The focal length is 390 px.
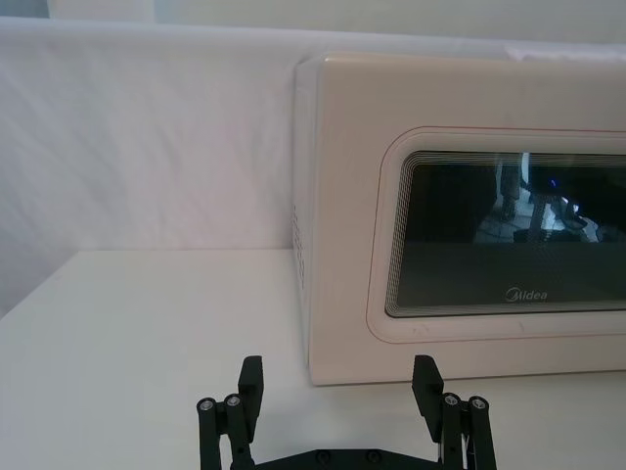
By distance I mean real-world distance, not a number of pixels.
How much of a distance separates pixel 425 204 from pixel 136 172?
1.349ft

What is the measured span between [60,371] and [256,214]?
1.003 feet

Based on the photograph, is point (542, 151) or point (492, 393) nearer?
point (542, 151)

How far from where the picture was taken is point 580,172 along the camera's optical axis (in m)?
0.26

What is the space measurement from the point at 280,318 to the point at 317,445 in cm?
15.9

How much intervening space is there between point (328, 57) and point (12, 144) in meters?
0.47

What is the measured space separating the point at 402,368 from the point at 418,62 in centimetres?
22.2

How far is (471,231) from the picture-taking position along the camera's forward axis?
0.884 feet

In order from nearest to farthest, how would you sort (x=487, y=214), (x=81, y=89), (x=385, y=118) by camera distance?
(x=385, y=118)
(x=487, y=214)
(x=81, y=89)

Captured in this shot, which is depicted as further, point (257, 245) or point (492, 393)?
point (257, 245)

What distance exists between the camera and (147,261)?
522mm

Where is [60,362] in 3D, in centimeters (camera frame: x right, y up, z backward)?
(-22.4, -11.1, -33.5)

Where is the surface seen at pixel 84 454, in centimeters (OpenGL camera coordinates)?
(-15.5, -14.6, -25.6)

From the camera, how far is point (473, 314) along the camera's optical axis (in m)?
0.30

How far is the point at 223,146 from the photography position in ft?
1.69

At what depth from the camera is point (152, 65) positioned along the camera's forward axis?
46.4 centimetres

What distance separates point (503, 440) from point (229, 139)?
439mm

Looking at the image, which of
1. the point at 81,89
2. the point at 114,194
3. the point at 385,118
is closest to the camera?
the point at 385,118

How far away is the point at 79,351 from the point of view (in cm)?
35.1

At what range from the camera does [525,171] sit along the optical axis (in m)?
0.25

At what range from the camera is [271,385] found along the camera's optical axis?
12.62 inches

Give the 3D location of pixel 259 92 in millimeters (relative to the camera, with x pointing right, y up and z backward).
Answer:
(-73, 181, -492)

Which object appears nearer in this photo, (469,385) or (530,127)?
(530,127)
